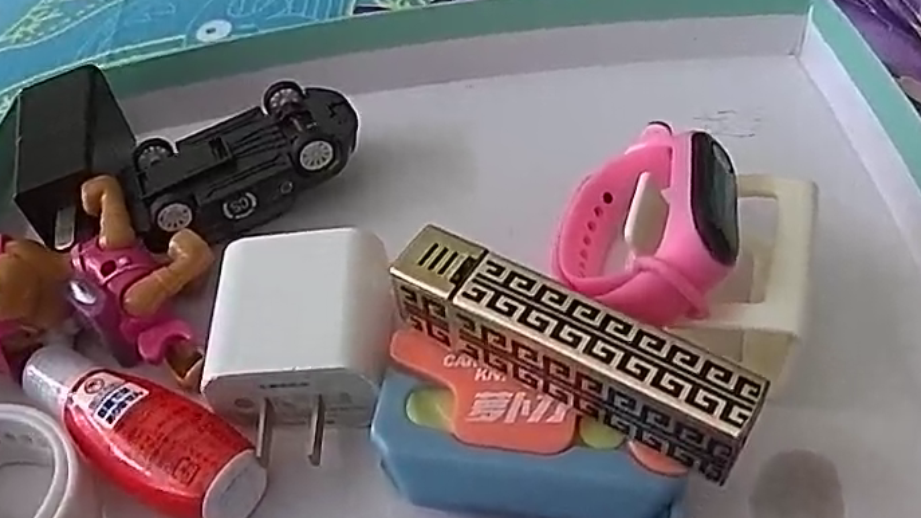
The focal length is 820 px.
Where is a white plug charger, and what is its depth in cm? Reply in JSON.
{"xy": [295, 324], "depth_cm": 18.8}
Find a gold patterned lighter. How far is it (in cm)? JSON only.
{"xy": [582, 344], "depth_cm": 15.5}
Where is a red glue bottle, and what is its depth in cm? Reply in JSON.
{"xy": [152, 431], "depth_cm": 18.6}
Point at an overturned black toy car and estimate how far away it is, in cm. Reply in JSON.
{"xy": [255, 152], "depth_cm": 23.2}
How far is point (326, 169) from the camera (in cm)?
23.8
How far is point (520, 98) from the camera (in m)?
0.263
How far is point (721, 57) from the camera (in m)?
0.263
